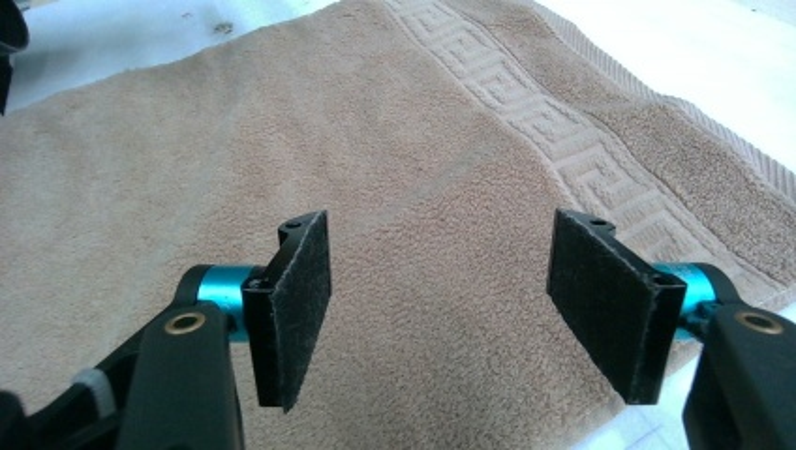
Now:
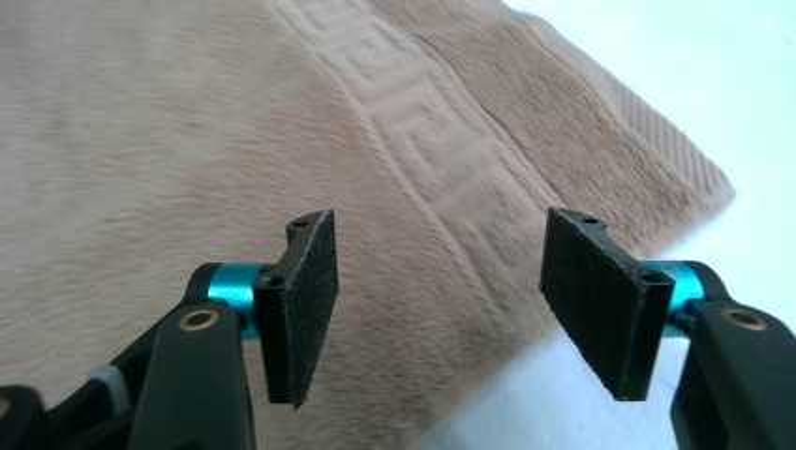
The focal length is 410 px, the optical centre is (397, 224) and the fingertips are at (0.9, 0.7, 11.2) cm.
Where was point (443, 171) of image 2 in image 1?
[619, 213]
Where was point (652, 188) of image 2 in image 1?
out of view
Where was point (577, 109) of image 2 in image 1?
[727, 172]
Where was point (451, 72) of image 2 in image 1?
[618, 140]
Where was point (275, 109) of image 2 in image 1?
[486, 161]
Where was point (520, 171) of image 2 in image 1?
[683, 217]
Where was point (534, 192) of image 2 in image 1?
[697, 233]
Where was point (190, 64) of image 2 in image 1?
[411, 126]
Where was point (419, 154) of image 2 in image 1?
[597, 200]
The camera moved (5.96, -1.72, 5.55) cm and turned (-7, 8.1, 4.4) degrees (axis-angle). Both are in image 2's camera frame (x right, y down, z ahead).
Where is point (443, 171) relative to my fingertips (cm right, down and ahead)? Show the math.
In image 1: (619, 213)
Lens distortion: small
Without the rotation = (619, 213) rotated by (7, -8.1, -4.4) degrees = (548, 151)
Disparity in x = 548 − 443 = 105 px
Pixels from centre = 548 − 397 = 151 px
Depth = (focal length × move right − pixels from centre × move ahead) ÷ disparity = (410 × 5.96 − 151 × 5.55) ÷ 105 = (2443.6 − 838.05) ÷ 105 = 1605.55 ÷ 105 = 15.3 cm
Right of the camera = (x − centre x) × depth ÷ focal length = (443 − 397) × 15.3 ÷ 410 = 1.7 cm
Down from the camera = (y − centre y) × depth ÷ focal length = (171 − 224) × 15.3 ÷ 410 = -2.0 cm
From the fingertips = (right, down, depth) − fingertips = (1.7, -2.0, 15.3) − (0.9, 0.7, 11.2) = (0.8, -2.7, 4.1) cm
Is that point where the fingertips would close? no
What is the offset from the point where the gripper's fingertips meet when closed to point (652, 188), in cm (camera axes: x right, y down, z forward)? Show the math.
In image 1: out of view, so can't triangulate
Depth by eye ≈ 14.5 cm
Right of the camera = (x − centre x) × depth ÷ focal length = (652 − 397) × 14.5 ÷ 410 = 9.0 cm
Down from the camera = (y − centre y) × depth ÷ focal length = (188 − 224) × 14.5 ÷ 410 = -1.3 cm
From the fingertips = (right, down, depth) − fingertips = (9.0, -1.3, 14.5) − (0.9, 0.7, 11.2) = (8.1, -2.0, 3.3) cm
Is that point where the fingertips would close? no
